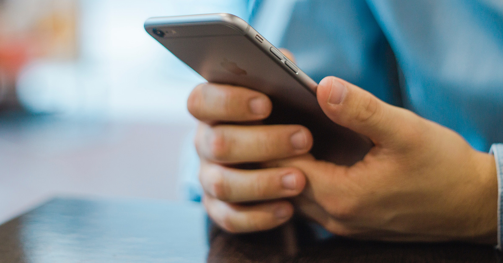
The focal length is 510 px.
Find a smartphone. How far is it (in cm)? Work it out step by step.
Pixel: (259, 73)
Endpoints: (158, 17), (365, 152)
Apparent span = √((365 − 158)² + (152 − 17)²) = 247 px
Real span ≈ 12.0 cm
Distance from the camera = focal length × real span ÷ apparent span = 510 × 12.0 ÷ 247 = 24.8 cm
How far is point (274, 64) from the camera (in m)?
0.235
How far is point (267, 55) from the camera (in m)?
0.229
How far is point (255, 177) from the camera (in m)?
0.280
